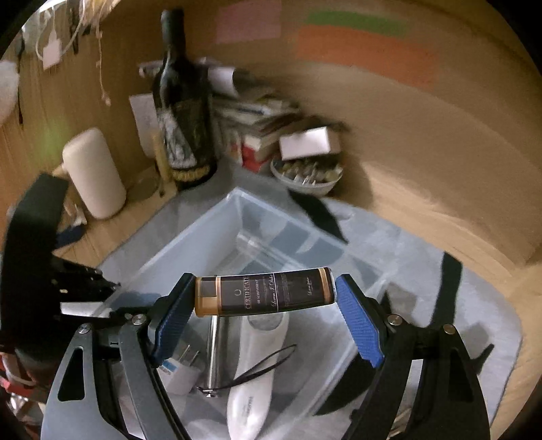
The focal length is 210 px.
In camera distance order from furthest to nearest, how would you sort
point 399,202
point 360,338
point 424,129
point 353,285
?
1. point 399,202
2. point 424,129
3. point 353,285
4. point 360,338

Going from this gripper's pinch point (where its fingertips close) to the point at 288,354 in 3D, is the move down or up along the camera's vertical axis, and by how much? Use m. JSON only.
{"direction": "down", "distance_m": 0.078}

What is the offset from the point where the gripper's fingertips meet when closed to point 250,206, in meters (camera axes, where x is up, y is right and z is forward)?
(0.054, -0.016, 0.068)

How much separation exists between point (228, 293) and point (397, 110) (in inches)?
11.61

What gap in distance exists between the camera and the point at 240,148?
0.937 feet

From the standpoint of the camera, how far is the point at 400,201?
11.20 inches

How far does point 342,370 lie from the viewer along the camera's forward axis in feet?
0.312

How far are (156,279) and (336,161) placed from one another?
0.912 ft

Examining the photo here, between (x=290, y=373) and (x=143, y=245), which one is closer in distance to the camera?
(x=290, y=373)

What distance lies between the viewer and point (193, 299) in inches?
3.90

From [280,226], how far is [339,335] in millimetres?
120

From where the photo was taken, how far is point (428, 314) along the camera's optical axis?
0.562 feet

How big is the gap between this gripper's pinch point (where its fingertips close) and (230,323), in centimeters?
8.4

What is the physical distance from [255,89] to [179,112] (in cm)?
14.5

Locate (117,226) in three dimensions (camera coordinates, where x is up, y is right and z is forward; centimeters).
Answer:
(-0.3, -24.6, 28.3)

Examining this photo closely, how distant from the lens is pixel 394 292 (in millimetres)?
197

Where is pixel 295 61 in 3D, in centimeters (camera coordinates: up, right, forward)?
(25.3, 4.6, 24.9)

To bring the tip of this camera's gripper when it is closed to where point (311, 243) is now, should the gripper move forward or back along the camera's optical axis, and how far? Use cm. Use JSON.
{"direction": "forward", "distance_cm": 4.6}

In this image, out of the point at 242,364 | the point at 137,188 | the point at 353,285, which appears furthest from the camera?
the point at 137,188

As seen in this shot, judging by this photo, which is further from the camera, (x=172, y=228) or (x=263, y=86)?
(x=263, y=86)

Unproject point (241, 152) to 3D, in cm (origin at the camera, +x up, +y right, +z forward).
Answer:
(10.5, -3.5, 29.0)

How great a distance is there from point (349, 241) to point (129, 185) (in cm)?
41.0

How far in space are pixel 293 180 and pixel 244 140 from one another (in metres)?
0.090

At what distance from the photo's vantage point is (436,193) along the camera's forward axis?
0.235 meters

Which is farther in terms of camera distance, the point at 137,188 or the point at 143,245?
the point at 137,188

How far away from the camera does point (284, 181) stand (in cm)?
27.8

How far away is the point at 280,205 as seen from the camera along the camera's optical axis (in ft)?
0.907
